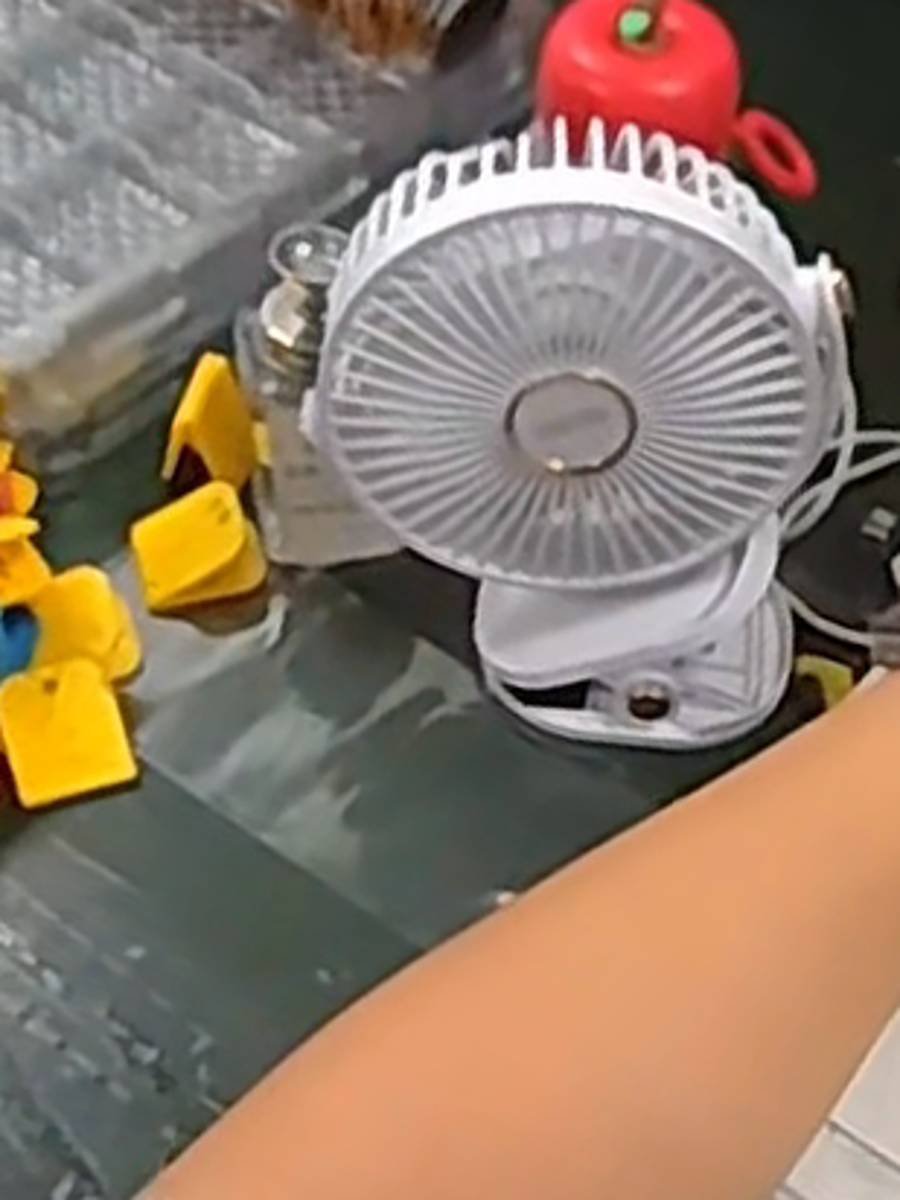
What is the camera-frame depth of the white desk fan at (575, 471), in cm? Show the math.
Edge pixels: (591, 121), (591, 743)
True size across the view ≈ 19.6 cm
Size in pixels = 743 - 121 = 622 px
Focal length ≈ 1930 px
Depth = focal length × true size / size in pixels = 1930 × 19.6 / 622 = 60.8 cm
